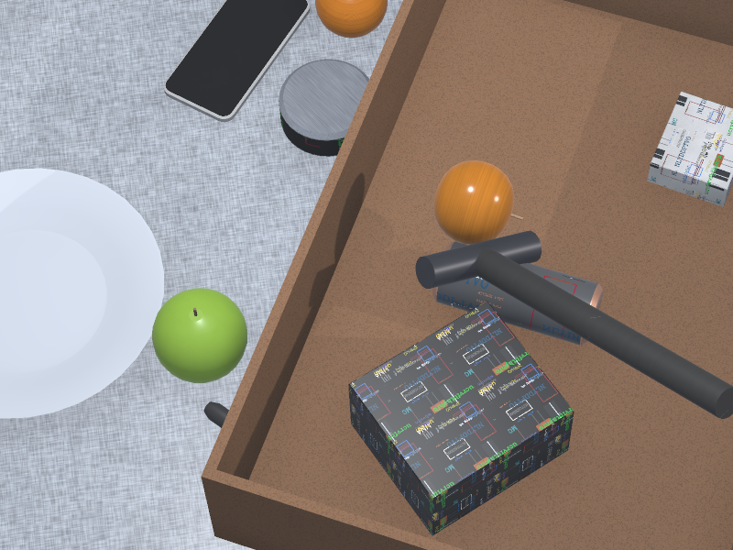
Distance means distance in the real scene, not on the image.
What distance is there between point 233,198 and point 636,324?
36.6 cm

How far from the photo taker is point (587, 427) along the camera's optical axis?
170.2 centimetres

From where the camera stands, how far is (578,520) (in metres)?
1.663

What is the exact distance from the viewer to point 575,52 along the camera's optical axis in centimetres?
188.1

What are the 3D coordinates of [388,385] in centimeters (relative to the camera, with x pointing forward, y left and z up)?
(164.1, -1.7, -8.7)

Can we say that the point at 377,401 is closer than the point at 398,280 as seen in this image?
Yes

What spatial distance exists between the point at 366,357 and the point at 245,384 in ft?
0.553

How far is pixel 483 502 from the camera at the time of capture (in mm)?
1669

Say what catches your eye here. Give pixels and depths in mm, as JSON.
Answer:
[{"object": "can", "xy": [321, 104], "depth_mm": 1822}, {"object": "box", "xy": [696, 150], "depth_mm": 1792}]

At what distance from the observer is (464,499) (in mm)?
1635

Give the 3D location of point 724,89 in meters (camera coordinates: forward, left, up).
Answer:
(1.859, -0.319, 0.165)

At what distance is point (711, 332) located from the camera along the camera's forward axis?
174.2 cm

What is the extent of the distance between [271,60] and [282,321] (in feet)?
1.097

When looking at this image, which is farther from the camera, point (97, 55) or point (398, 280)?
point (97, 55)

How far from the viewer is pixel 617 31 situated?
74.47 inches

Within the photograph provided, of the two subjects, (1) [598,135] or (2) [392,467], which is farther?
(1) [598,135]

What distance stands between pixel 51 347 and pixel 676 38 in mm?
625

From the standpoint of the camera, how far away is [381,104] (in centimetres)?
176.4
